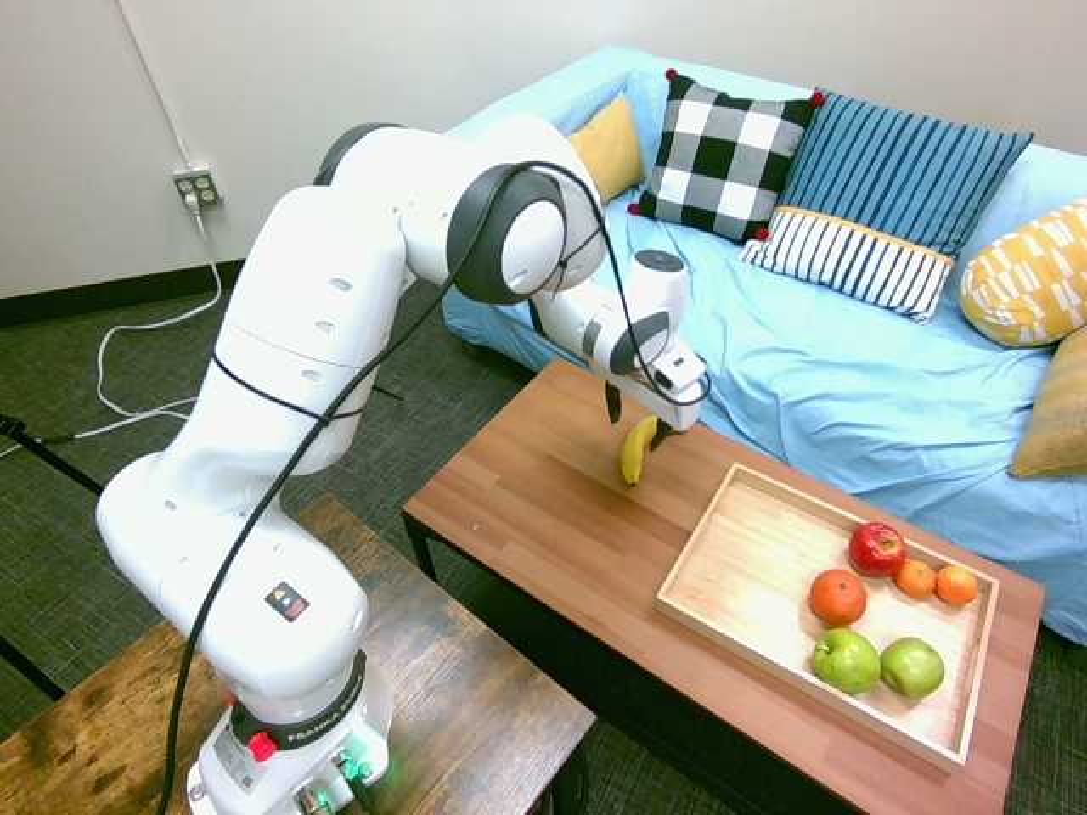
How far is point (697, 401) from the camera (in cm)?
100.2
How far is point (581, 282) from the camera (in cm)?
69.3
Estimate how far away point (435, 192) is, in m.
0.504
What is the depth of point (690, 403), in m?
0.992
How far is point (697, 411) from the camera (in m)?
1.017
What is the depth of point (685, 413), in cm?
99.4
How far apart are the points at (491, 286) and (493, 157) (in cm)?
15.8
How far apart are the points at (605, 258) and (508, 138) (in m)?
0.160
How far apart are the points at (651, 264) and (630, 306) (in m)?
0.065
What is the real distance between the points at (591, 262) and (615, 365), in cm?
22.8
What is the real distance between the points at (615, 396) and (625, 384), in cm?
5.6
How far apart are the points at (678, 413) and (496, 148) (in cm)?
52.7
